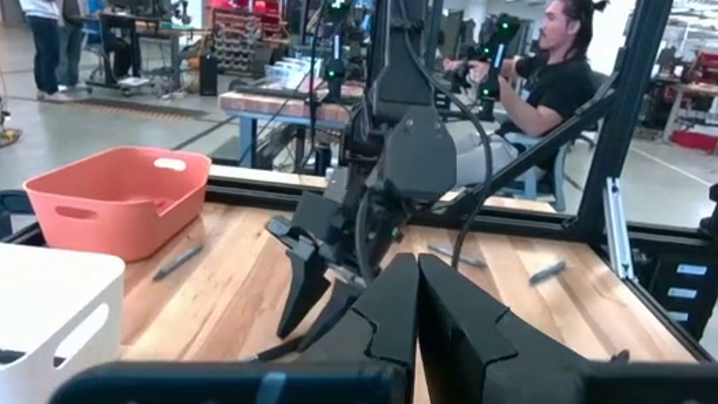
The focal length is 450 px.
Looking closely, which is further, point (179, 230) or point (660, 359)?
point (179, 230)

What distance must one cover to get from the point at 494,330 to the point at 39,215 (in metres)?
0.572

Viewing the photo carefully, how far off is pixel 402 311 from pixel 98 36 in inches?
225.15

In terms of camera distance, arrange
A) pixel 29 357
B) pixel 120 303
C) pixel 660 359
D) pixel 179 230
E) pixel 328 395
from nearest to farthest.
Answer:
pixel 328 395 < pixel 29 357 < pixel 120 303 < pixel 660 359 < pixel 179 230

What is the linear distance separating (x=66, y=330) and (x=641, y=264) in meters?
0.749

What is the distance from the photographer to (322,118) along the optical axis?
1693 millimetres

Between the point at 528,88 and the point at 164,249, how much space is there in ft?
5.513

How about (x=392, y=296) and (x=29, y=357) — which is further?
(x=29, y=357)

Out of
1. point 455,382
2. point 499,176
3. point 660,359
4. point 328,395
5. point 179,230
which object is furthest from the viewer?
point 499,176

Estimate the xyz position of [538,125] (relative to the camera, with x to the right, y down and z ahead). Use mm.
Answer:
(729, -309, 1765)

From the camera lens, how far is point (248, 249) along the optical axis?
579 millimetres

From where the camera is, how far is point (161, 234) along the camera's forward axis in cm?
54.6

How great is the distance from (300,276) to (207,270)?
0.570 ft

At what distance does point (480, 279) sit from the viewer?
557mm

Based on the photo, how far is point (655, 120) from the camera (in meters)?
4.592

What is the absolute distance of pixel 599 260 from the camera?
0.638m

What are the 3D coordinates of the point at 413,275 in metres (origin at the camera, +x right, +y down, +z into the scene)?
(0.011, 0.015, 0.090)

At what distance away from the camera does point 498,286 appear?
546 mm

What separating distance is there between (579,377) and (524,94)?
1.978m

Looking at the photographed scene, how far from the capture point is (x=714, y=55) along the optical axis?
4.261 m

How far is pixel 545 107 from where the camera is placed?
1766 millimetres

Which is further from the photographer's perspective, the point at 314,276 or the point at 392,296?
the point at 314,276

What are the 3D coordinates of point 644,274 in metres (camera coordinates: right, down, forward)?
(0.458, 0.116, 0.687)
